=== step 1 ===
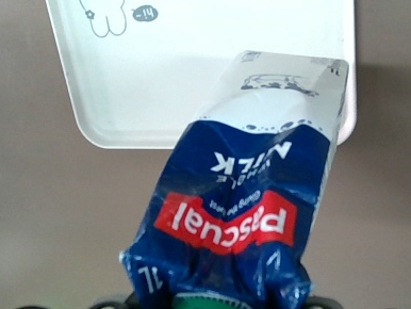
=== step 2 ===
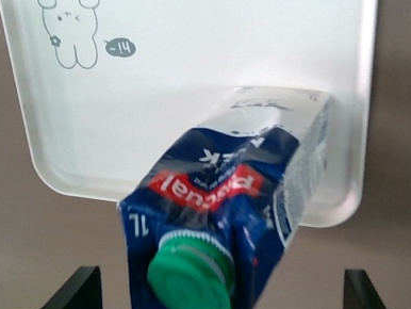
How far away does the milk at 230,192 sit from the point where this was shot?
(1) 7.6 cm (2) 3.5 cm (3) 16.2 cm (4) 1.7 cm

3

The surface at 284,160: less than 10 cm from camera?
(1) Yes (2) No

2

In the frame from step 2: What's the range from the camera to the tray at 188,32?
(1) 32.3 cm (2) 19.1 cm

1

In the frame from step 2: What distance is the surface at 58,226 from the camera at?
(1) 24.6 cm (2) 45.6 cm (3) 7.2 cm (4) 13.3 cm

2

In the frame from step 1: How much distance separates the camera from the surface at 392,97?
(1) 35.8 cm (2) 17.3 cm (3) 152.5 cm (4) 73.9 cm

1

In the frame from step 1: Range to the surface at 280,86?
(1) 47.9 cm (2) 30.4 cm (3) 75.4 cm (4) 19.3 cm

4

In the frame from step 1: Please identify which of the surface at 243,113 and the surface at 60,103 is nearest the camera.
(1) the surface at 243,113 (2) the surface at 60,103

1

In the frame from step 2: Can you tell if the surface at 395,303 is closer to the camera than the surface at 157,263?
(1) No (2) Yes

1

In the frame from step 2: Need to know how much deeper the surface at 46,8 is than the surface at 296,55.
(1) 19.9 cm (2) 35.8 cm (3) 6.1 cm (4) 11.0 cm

3

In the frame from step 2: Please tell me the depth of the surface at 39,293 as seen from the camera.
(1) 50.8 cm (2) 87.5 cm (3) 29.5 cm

1

